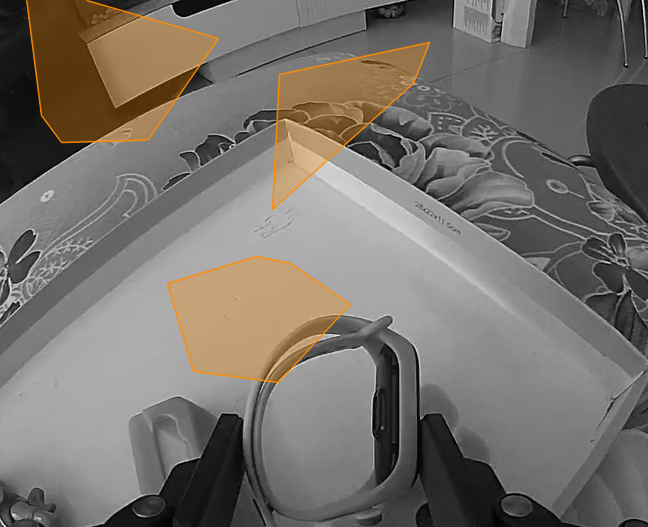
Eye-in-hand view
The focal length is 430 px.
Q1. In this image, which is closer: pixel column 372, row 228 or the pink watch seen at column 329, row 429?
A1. The pink watch seen at column 329, row 429.

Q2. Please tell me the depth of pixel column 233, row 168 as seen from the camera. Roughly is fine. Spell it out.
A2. Twenty-five centimetres.

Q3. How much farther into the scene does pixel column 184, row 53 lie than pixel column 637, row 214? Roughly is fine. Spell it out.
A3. Ninety-one centimetres.

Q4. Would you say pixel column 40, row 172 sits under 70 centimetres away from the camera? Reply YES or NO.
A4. NO.

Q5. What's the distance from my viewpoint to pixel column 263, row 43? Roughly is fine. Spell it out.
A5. One hundred thirty-one centimetres.

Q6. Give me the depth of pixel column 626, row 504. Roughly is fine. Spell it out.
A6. Twelve centimetres.

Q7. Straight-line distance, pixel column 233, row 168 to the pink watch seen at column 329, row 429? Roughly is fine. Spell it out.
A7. Sixteen centimetres.

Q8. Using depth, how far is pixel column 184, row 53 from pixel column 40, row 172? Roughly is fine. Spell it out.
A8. Fifty-four centimetres.

